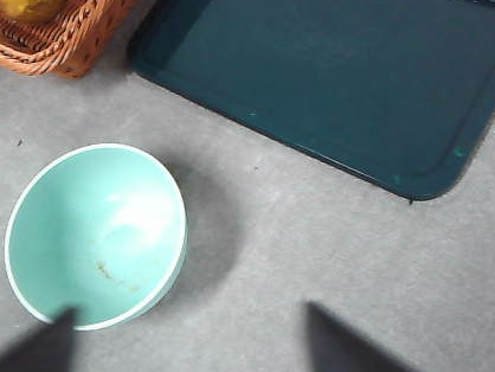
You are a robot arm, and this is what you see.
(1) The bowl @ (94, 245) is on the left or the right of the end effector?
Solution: left
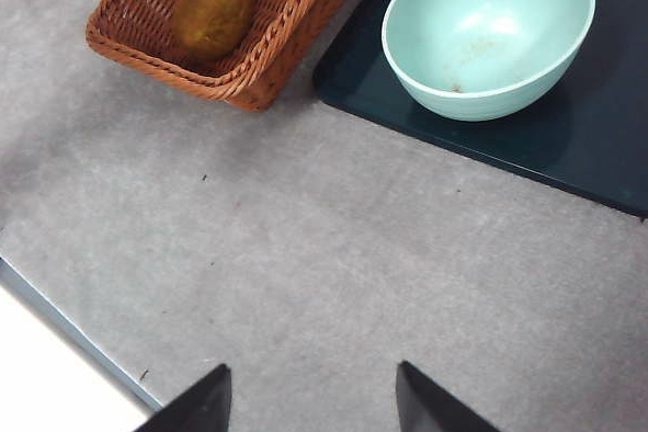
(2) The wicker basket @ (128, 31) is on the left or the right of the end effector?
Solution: left
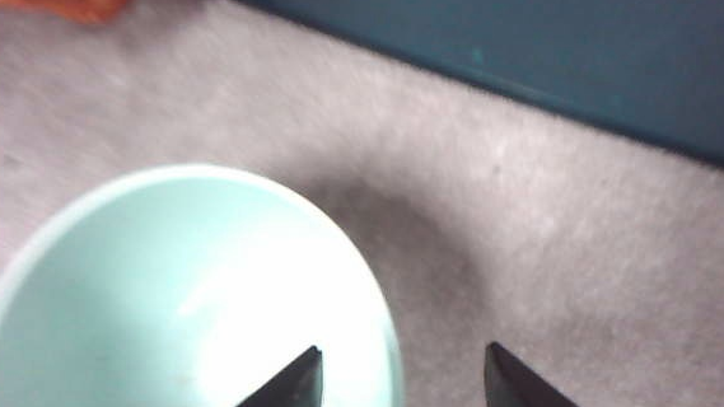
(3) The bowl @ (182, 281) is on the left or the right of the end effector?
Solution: left
